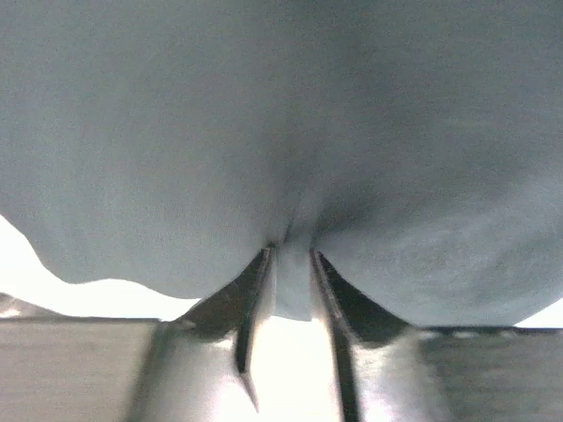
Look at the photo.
distance camera to the spot at pixel (74, 119) (mm) = 124
distance camera to the spot at pixel (211, 243) (mm) = 151
the spot at pixel (53, 221) z distance from camera (mm) = 165
the spot at pixel (264, 307) ↔ the spot at pixel (227, 317) distance (mm) = 22
Euclidean the spot at pixel (74, 119)–the spot at pixel (258, 3) (mm) = 74
line length the spot at pixel (53, 221) to the spot at pixel (162, 346) (mm) = 158
measured depth of the spot at pixel (227, 317) (mm) = 81
